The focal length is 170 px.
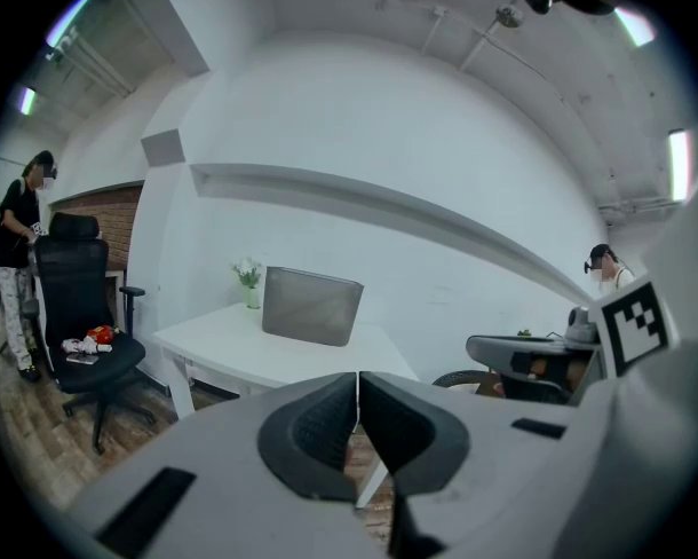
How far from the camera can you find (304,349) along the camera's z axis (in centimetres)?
53.4

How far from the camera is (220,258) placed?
90.9cm

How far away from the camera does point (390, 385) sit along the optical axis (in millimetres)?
81

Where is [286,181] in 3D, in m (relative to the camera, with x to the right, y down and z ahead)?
(-0.361, -0.567, 0.899)

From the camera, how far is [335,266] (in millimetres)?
956

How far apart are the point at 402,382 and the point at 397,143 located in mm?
1073

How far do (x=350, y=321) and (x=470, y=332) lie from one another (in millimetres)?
1007

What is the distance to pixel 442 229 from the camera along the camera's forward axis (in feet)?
3.208

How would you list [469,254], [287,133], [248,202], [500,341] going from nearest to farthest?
[500,341] → [287,133] → [248,202] → [469,254]

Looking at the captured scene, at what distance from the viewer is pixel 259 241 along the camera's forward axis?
91.8 centimetres

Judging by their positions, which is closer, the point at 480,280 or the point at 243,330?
the point at 243,330

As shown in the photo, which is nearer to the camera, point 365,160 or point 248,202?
point 365,160

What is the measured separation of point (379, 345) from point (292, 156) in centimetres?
98.9

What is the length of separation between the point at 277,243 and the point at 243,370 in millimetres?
728

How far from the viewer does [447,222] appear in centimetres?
97.6

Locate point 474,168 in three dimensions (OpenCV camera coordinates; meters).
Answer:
(0.757, -0.683, 0.810)

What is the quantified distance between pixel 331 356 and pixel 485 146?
153.4 centimetres

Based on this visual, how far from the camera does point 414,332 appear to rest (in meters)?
1.022

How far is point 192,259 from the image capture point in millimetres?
895

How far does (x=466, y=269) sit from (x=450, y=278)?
0.143 metres

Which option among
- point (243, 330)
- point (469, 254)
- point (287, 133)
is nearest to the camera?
point (243, 330)

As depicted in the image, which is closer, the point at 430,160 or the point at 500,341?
the point at 500,341

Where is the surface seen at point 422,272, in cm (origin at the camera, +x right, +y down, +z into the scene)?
(44.5, -4.7, 99.1)
